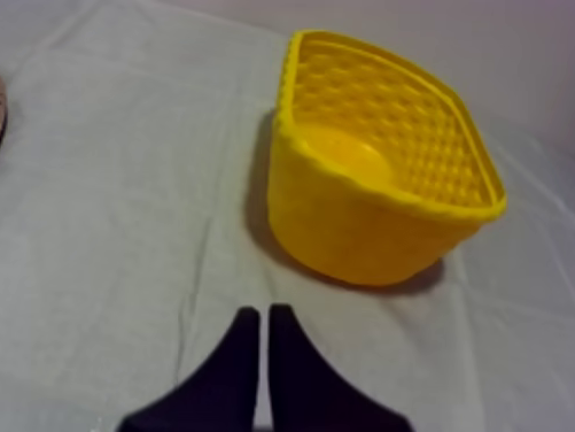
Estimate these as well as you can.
[INFO] extra camera distance point (399, 21) compared to point (99, 247): 28.9 centimeters
[INFO] point (86, 194) depth estimate: 32.2 centimeters
[INFO] farthest of point (531, 308) and point (80, 288): point (531, 308)
[INFO] camera range to point (141, 94): 43.3 centimeters
[INFO] depth to point (429, 163): 41.6 centimeters
